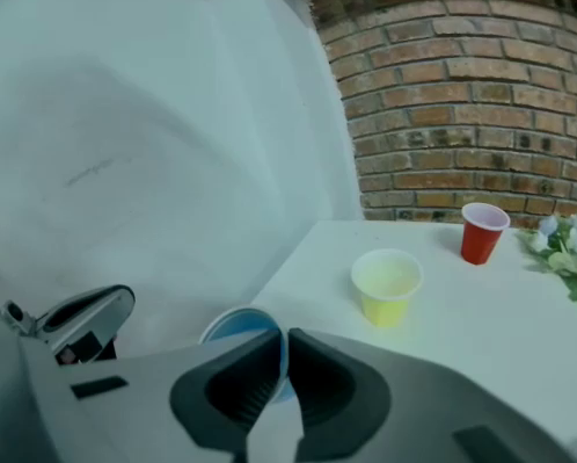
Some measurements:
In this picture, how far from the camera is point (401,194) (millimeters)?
Depth: 490 millimetres.
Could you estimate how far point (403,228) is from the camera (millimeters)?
It's roughly 328 millimetres from the lens.
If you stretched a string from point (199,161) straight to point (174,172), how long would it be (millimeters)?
Around 57 millimetres, point to point.
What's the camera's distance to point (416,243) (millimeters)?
It's roughly 281 millimetres from the lens.
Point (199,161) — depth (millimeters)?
Somewhere near 309 millimetres.
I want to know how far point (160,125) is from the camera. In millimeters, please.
Maybe 242 millimetres.
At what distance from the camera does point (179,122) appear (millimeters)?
It's about 267 millimetres away.
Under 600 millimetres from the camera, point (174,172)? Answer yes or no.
Yes
